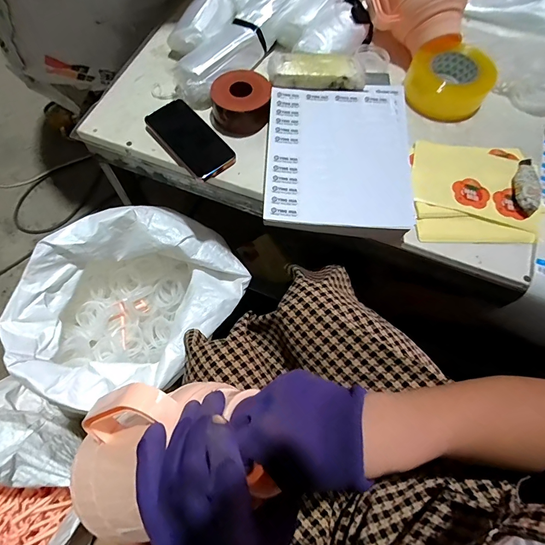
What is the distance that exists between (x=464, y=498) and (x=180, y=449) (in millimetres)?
260

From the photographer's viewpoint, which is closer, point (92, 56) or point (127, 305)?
point (127, 305)

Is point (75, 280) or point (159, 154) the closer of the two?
point (159, 154)

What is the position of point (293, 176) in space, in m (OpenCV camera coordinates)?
(0.030, -0.141, 0.525)

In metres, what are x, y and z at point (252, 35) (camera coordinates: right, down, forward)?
(-0.037, -0.419, 0.622)

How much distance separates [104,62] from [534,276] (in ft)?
3.201

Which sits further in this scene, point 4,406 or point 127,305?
point 4,406

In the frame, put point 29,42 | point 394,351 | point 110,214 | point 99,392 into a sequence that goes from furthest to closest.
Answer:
point 29,42
point 110,214
point 99,392
point 394,351

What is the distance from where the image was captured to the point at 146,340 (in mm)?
748

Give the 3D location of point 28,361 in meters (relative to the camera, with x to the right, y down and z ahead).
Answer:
(-0.391, 0.142, 0.551)

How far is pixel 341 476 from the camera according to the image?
0.245 m

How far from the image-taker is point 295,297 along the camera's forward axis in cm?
47.9

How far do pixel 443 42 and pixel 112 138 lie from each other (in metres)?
0.593

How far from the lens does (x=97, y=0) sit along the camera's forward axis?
27.69 inches

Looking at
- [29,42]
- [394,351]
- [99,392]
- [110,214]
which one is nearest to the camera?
[394,351]

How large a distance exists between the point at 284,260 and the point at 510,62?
28.49 inches

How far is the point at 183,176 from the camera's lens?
0.595m

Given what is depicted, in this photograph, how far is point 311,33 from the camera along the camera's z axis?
0.617m

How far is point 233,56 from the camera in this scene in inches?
24.08

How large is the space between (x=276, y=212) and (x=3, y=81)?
5.335 feet

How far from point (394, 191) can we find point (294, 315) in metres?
0.239

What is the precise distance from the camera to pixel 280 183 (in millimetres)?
518

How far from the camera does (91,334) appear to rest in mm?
711
